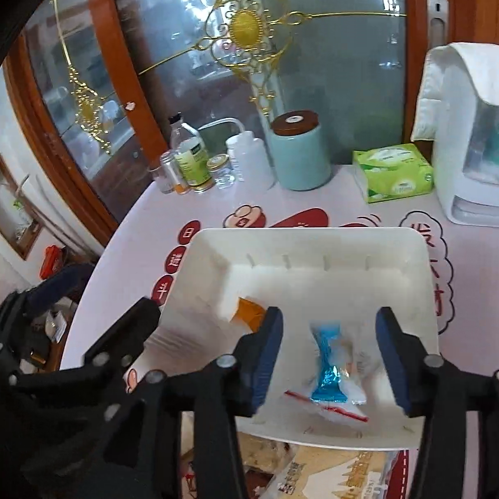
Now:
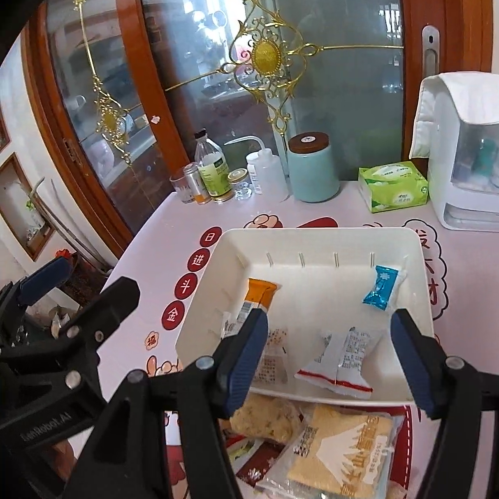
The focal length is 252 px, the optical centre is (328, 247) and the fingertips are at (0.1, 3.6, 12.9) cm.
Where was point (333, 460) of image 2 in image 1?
[321, 496]
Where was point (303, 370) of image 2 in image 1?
[291, 391]
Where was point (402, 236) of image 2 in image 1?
[403, 238]
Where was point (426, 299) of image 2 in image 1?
[431, 310]
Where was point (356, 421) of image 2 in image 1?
[347, 456]
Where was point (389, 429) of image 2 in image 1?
[383, 464]
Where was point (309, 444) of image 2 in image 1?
[295, 481]
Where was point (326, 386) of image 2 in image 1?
[316, 411]
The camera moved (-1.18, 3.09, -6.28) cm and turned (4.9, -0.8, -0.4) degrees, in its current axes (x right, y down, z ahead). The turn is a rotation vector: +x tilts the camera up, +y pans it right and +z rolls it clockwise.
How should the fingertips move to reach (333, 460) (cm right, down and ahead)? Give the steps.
In image 1: (321, 496)
Lens distortion: too large to triangulate
Depth: about 19.1 cm
Right of the camera: about 0.5 cm
Down from the camera: about 22.1 cm
Offset = (right, down, depth) - fingertips = (0.5, 22.1, 19.1) - (0.1, 3.6, 12.9) = (0.4, 18.5, 6.2) cm
Between the fingers? no
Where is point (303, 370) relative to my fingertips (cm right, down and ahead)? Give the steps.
In image 1: (291, 391)
Lens distortion: too large to triangulate
Depth: about 28.1 cm
Right of the camera: about -3.1 cm
Down from the camera: about 15.1 cm
Offset = (right, down, depth) - fingertips = (-3.1, 15.1, 28.1) - (0.1, 3.6, 12.9) = (-3.2, 11.5, 15.2) cm
Between the fingers? no
